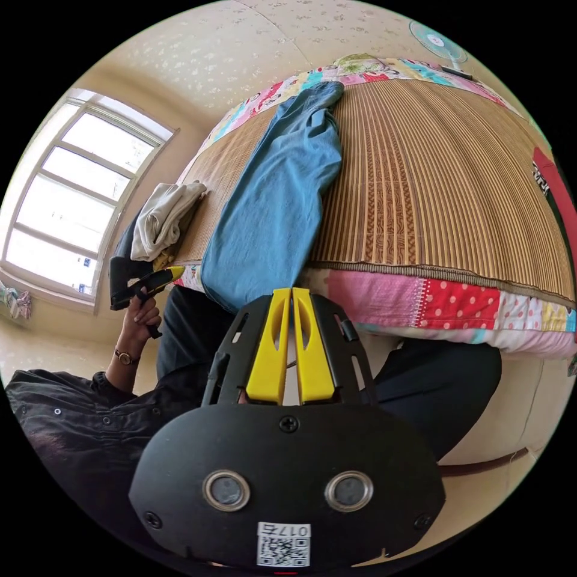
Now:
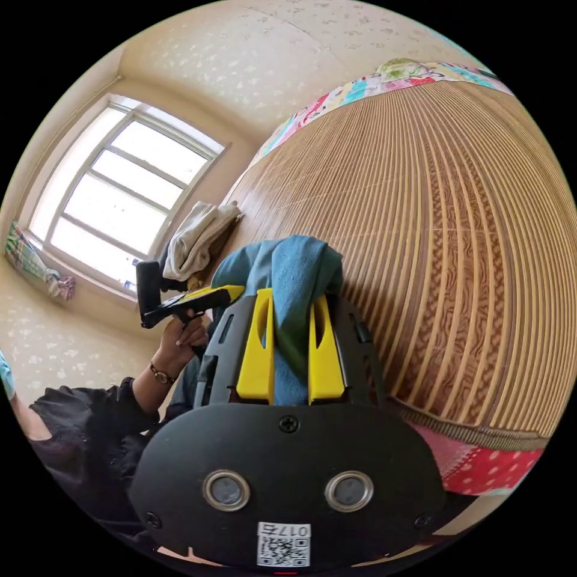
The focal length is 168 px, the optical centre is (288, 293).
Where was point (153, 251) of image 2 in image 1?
[104, 247]
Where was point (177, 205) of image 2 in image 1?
[124, 196]
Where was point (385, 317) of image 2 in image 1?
[342, 227]
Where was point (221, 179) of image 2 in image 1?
[169, 165]
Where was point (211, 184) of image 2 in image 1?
[160, 171]
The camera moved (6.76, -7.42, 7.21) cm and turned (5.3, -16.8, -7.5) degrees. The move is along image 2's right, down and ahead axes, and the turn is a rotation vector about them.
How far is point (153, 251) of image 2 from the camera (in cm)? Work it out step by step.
In image 1: (104, 247)
Lens distortion: too large to triangulate
Estimated depth ~ 120.1 cm
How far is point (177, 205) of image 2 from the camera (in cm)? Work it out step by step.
In image 1: (124, 196)
Lens distortion: too large to triangulate
Estimated depth ~ 125.2 cm
